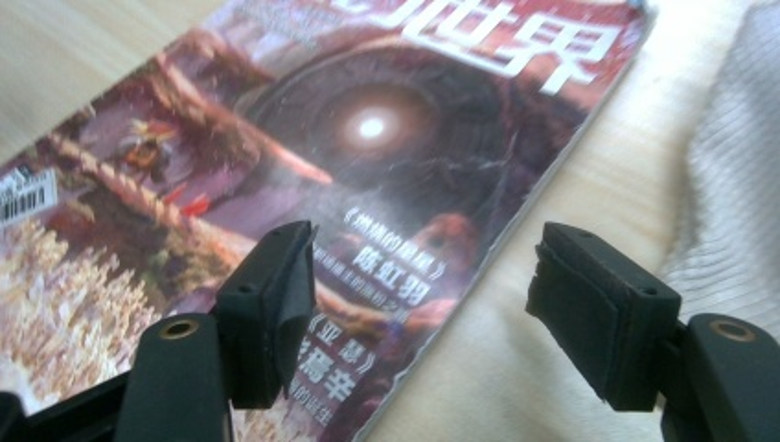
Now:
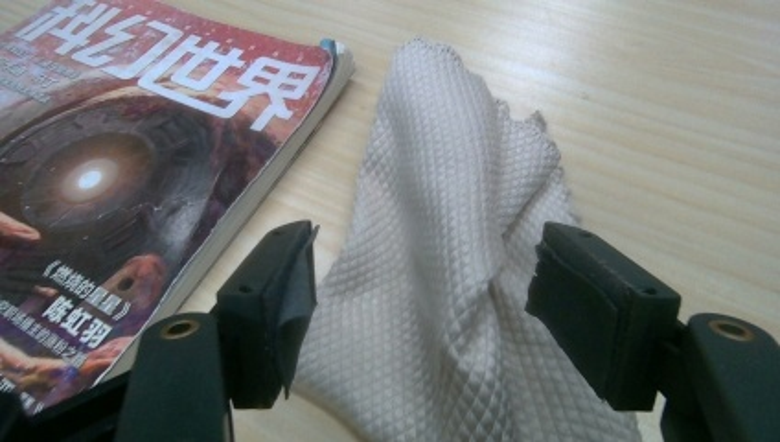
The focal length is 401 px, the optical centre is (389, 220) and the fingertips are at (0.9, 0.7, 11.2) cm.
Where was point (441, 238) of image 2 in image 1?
out of view
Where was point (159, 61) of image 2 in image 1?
[420, 12]
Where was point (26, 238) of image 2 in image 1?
[320, 181]
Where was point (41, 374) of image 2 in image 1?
[366, 324]
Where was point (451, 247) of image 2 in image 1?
out of view
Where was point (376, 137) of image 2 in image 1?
[723, 112]
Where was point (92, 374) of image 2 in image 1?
[419, 333]
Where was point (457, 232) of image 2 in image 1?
out of view
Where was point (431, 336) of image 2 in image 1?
out of view
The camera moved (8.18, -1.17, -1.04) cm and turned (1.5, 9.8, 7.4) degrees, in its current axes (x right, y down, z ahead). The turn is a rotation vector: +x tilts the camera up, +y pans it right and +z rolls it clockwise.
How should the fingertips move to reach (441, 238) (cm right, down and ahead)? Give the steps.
In image 1: out of view, so can't triangulate
Depth by eye ~ 12.2 cm
Right of the camera = (x - centre x) * depth / focal length = (441 - 389) * 12.2 / 401 = 1.6 cm
Down from the camera = (y - centre y) * depth / focal length = (238 - 220) * 12.2 / 401 = 0.5 cm
From the fingertips = (right, down, depth) - fingertips = (1.6, 0.5, 12.2) - (0.9, 0.7, 11.2) = (0.7, -0.2, 1.0) cm
If I closed now, would that point be between the fingertips? maybe
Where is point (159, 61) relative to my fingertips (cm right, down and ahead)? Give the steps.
In image 1: (420, 12)
Lens distortion: small
Without the rotation = (420, 12) rotated by (-1.5, -9.8, -7.4) degrees = (325, 26)
Parallax in x = 325 - 159 = 166 px
Pixels from centre = 325 - 389 = -64 px
Depth = (focal length * move right - pixels from centre * move ahead) / parallax = (401 * 8.18 - (-64) * (-1.04)) / 166 = (3280.18 - 66.56) / 166 = 3213.62 / 166 = 19.4 cm
Right of the camera = (x - centre x) * depth / focal length = (159 - 389) * 19.4 / 401 = -11.1 cm
Down from the camera = (y - centre y) * depth / focal length = (61 - 220) * 19.4 / 401 = -7.7 cm
From the fingertips = (right, down, depth) - fingertips = (-11.1, -7.7, 19.4) - (0.9, 0.7, 11.2) = (-12.0, -8.4, 8.2) cm
If I closed now, would that point be between the fingertips? no
